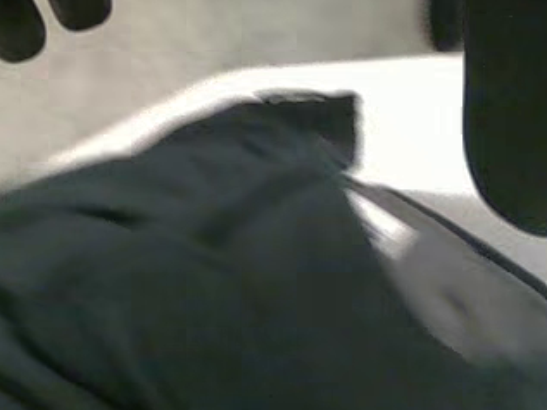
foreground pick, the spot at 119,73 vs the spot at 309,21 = The spot at 119,73.
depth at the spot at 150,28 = 886 millimetres.
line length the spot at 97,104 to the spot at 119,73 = 53 millimetres.
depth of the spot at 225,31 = 983 millimetres.
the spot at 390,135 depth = 552 millimetres.
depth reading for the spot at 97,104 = 842 millimetres.
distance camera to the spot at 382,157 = 515 millimetres.
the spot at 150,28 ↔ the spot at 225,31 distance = 136 millimetres.
